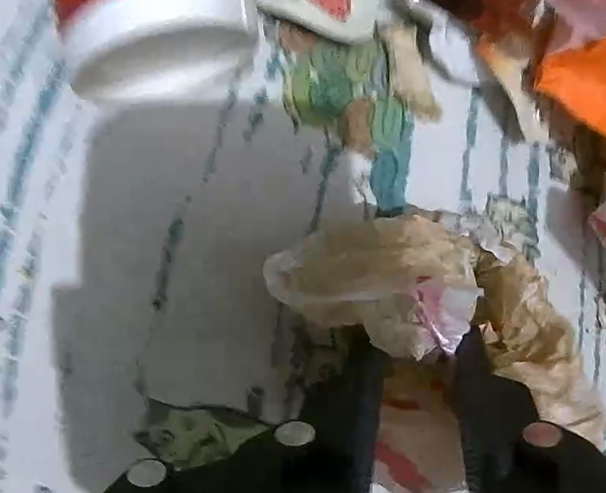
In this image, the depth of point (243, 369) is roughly 16 cm.
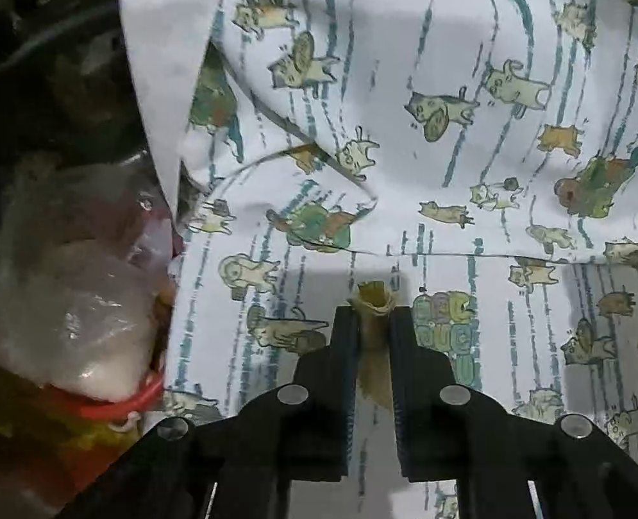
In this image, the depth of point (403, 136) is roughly 27 cm.
